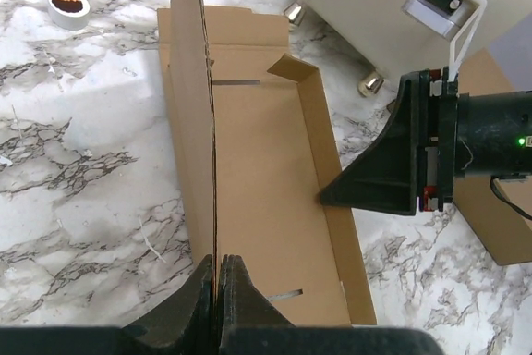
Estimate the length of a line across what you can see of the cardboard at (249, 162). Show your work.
Actual size: about 14.4 cm
Endpoints: (180, 178), (335, 144)
Size in pixels = sqrt((335 - 180)^2 + (178 - 144)^2) = 159 px
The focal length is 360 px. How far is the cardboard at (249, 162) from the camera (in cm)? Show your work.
Depth = focal length * actual size / size in pixels = 360 * 14.4 / 159 = 32.6 cm
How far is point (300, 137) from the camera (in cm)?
34.7
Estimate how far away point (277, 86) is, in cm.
34.7
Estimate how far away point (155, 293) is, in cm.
27.3
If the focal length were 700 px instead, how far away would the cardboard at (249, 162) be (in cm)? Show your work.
Depth = focal length * actual size / size in pixels = 700 * 14.4 / 159 = 63.4 cm
